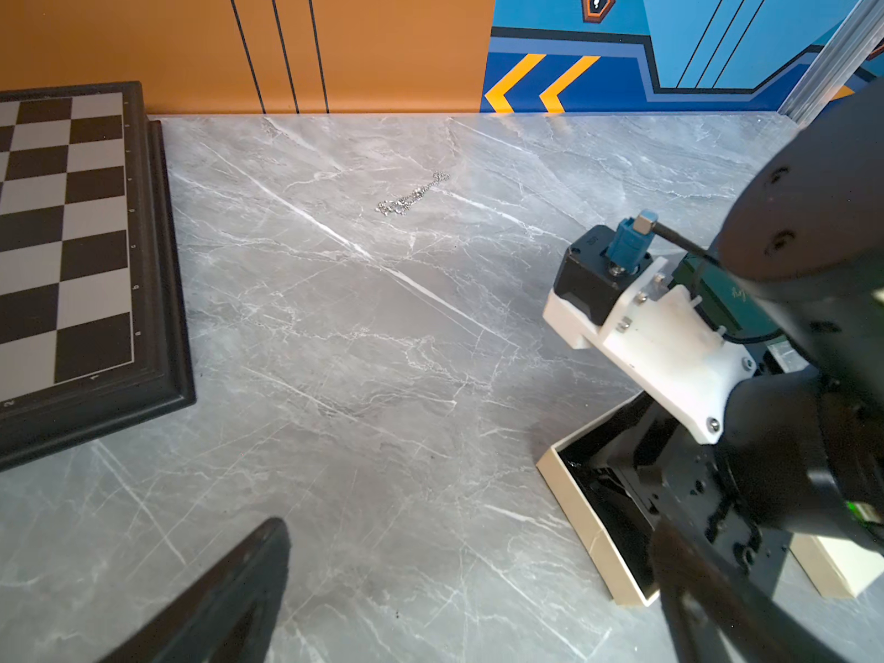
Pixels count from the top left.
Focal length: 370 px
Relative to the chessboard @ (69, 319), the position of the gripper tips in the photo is lower.
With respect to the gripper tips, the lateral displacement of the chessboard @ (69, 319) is 9.3 inches left.
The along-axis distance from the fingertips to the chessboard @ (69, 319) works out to 5.3 inches.
